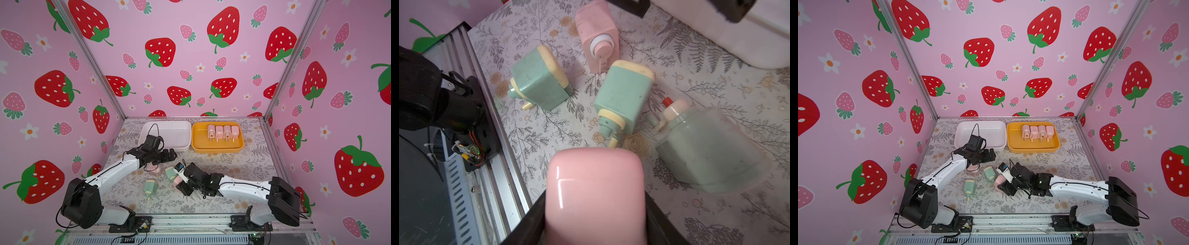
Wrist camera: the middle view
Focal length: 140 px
From where this photo was taken, how far away is the pink sharpener at pixel x=595, y=180?
=> roughly 68 mm
Pixel x=558, y=93 is less than 300 mm from camera, true? (Y/N)
=> Y
Of pixel x=558, y=186 and pixel x=474, y=117, which sits deeper in the scene?
=> pixel x=474, y=117
the depth at pixel x=621, y=21?
=> roughly 286 mm
Can you estimate how far the pink sharpener at pixel x=595, y=180 is from pixel x=668, y=194?
=> roughly 164 mm
For this photo, is pixel x=438, y=161 or pixel x=688, y=118 closer to the camera?
=> pixel x=688, y=118
camera to pixel x=668, y=194 distance pls
=> roughly 182 mm
Length of the straight line joining pixel x=688, y=118 and pixel x=558, y=93?
=> roughly 180 mm
